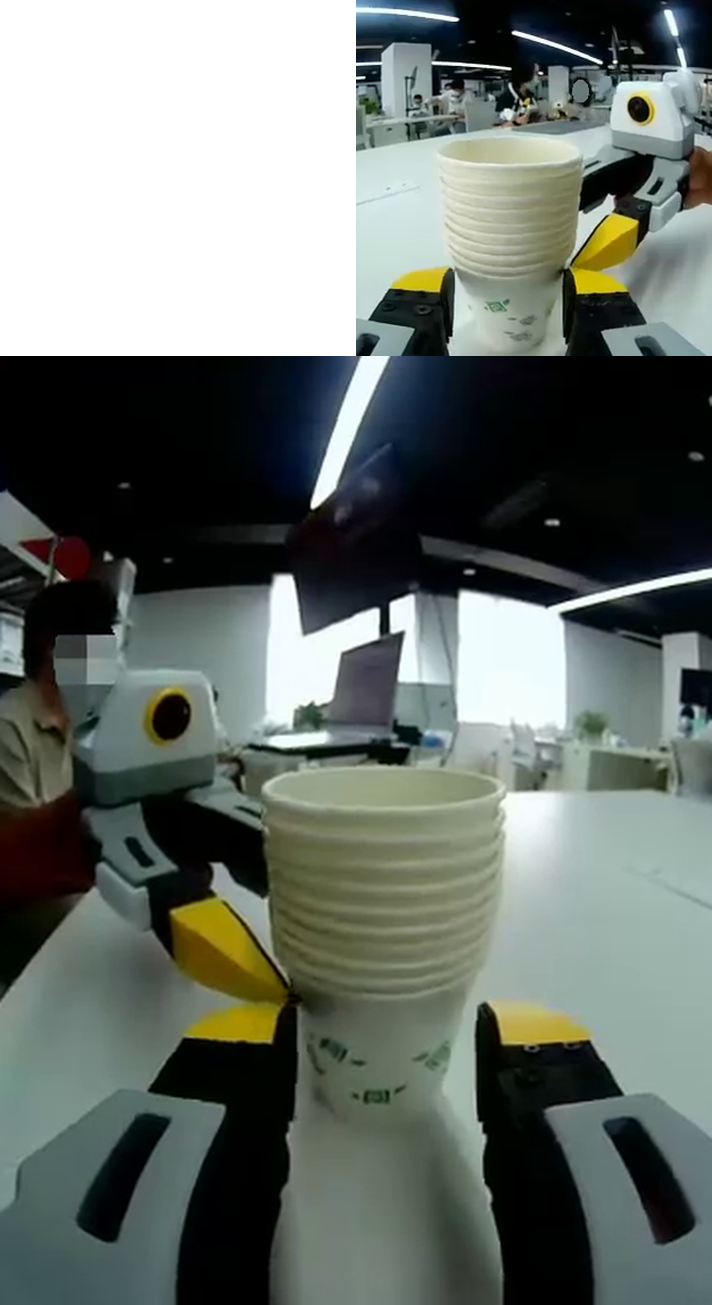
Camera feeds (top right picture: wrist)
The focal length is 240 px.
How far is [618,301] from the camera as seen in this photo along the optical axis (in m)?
0.080

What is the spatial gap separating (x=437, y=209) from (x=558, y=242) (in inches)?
11.38

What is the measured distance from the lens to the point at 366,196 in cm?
37.3

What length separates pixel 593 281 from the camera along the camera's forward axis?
0.097 meters

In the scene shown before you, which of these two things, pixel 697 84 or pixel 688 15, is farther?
pixel 688 15

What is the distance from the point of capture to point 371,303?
15.4cm

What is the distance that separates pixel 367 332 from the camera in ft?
0.166

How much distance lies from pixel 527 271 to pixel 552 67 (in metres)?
5.882

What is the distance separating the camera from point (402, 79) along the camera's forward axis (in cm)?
470.7

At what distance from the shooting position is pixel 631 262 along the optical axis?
229 millimetres

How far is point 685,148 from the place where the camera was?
0.179m

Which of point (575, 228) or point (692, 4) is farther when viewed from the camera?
point (692, 4)

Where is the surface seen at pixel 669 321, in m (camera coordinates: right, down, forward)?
(0.110, 0.116, 0.145)

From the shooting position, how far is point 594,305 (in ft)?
0.262

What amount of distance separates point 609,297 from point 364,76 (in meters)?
6.885

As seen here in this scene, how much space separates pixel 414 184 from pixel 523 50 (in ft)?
18.317

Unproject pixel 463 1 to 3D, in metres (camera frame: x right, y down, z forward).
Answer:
(-1.074, -2.805, 2.974)

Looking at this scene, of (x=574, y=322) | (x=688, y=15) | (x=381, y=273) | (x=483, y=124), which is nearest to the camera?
(x=574, y=322)

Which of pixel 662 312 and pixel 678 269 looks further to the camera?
pixel 678 269

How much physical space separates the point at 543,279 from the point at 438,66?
6.034 m

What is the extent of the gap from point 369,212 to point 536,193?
35.0 centimetres

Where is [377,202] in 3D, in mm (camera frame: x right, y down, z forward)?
(-270, 47, 358)

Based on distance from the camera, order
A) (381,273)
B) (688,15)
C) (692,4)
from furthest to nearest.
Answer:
(688,15), (692,4), (381,273)
